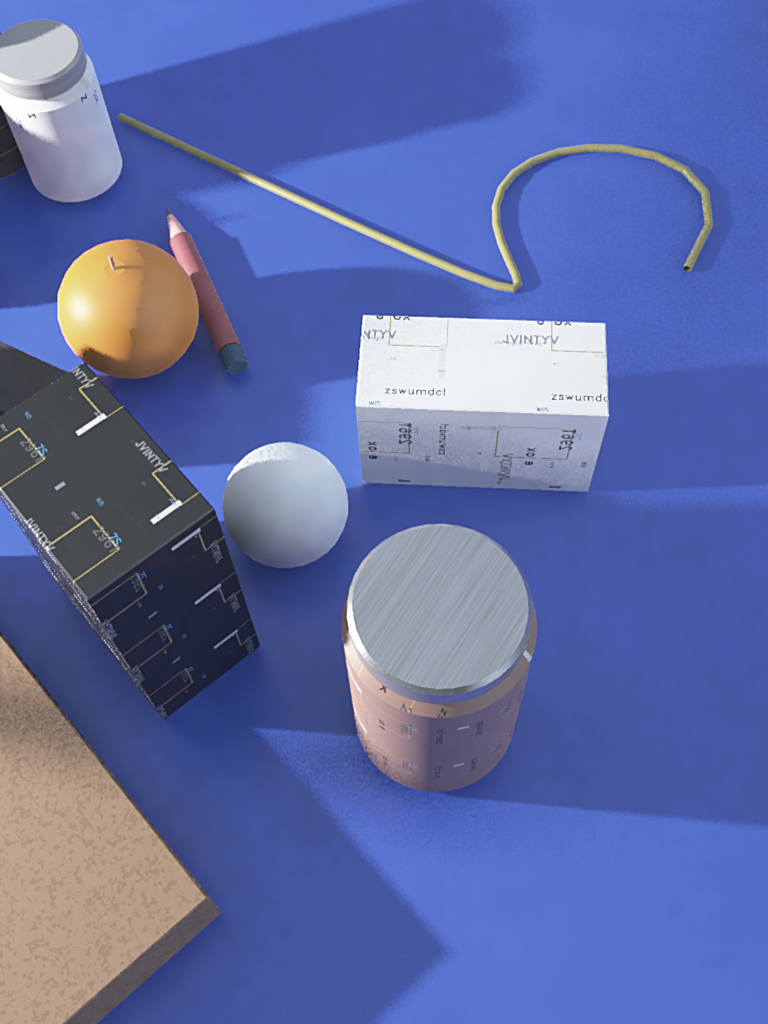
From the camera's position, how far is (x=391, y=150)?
0.773 meters

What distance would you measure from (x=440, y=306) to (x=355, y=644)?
31.5cm

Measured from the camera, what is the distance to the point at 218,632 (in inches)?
22.05

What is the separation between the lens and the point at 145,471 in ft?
1.573

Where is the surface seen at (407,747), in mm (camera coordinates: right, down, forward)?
(10, 104, 506)

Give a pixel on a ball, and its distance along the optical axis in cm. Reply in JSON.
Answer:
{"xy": [285, 505], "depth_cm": 57.7}

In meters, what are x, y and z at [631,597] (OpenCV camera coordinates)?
(0.133, 0.046, 0.617)

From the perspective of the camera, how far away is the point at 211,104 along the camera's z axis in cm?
79.7

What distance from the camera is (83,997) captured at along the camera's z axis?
0.492m

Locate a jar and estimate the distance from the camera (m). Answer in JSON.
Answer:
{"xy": [438, 654], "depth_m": 0.451}

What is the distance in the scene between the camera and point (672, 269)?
0.720 m

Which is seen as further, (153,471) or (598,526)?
(598,526)

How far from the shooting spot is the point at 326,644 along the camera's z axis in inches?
23.97

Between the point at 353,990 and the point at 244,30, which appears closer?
the point at 353,990

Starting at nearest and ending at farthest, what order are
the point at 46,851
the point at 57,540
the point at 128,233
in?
the point at 57,540
the point at 46,851
the point at 128,233

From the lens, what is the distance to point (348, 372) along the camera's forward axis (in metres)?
0.690

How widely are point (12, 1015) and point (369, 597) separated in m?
0.238

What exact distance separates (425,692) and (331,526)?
0.165 m

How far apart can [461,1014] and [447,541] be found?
0.223 meters
